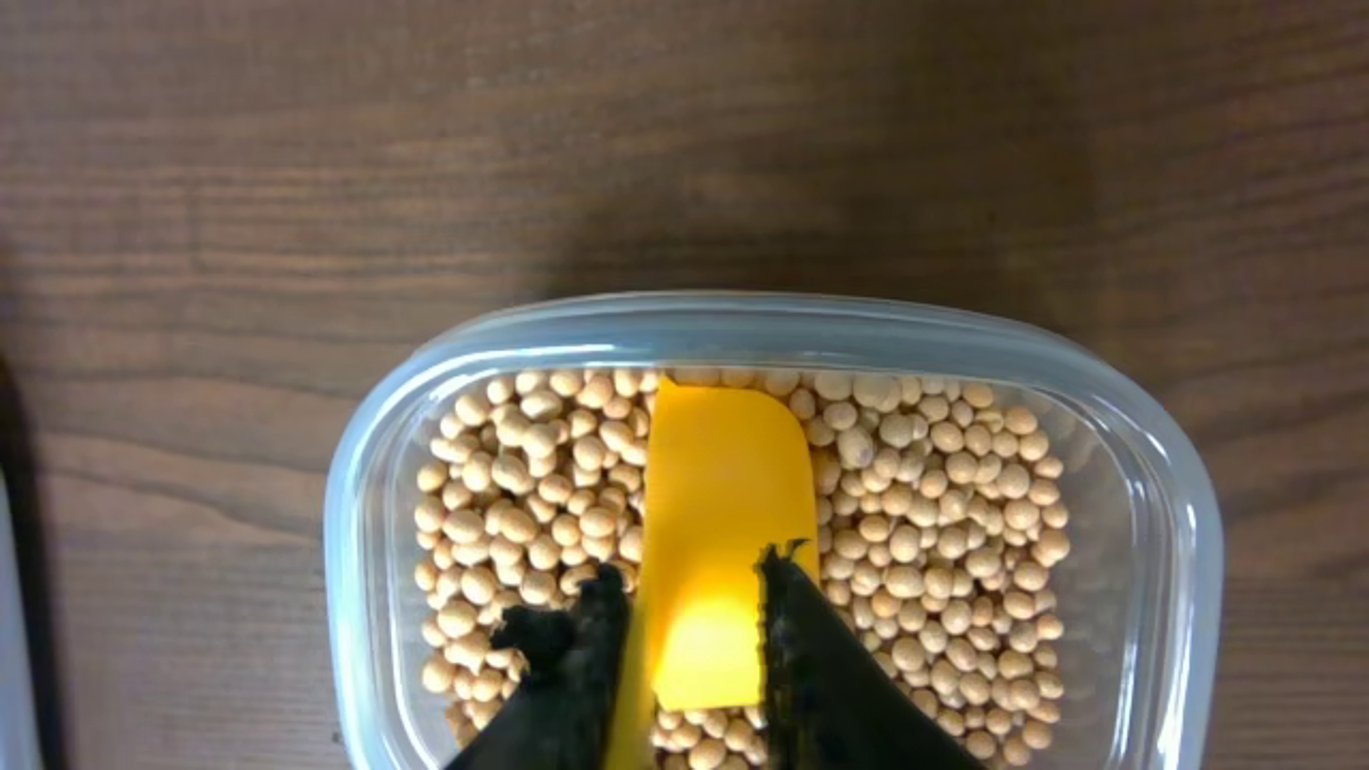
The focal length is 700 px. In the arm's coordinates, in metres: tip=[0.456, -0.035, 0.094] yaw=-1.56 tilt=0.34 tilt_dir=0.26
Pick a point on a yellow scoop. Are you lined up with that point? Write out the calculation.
Yellow scoop: at (730, 471)
Going straight down, the gripper lands at: (686, 587)
Offset right in the image ≈ 0.006 m
Offset up in the image ≈ 0.016 m
Image right, in the arm's axes = (cos(yaw), sin(yaw)) = (cos(-1.56), sin(-1.56)) = (0.011, -1.000)
Image up, in the arm's axes = (-sin(yaw), cos(yaw)) = (1.000, 0.011)
Move = offset right × image right + offset up × image up = 0.006 × (0.011, -1.000) + 0.016 × (1.000, 0.011) = (0.016, -0.006) m
New position = tip + move = (0.456, -0.035) + (0.016, -0.006) = (0.472, -0.041) m
Length of the move = √(0.016² + (-0.006)²) = 0.017 m
Lined up (within 0.02 m)? 0.017 < 0.02, so yes
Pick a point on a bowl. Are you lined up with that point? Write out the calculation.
Bowl: at (1139, 578)
Going straight down, the gripper lands at: (686, 587)
Offset right in the image ≈ 0.080 m
Offset up in the image ≈ -0.003 m
Image right, in the arm's axes = (cos(yaw), sin(yaw)) = (cos(-1.56), sin(-1.56)) = (0.011, -1.000)
Image up, in the arm's axes = (-sin(yaw), cos(yaw)) = (1.000, 0.011)
Move = offset right × image right + offset up × image up = 0.080 × (0.011, -1.000) + (-0.003) × (1.000, 0.011) = (-0.002, -0.080) m
New position = tip + move = (0.456, -0.035) + (-0.002, -0.080) = (0.454, -0.115) m
Length of the move = √((-0.002)² + (-0.080)²) = 0.080 m
Lined up (within 0.02 m)? 0.080 ≥ 0.02, so no
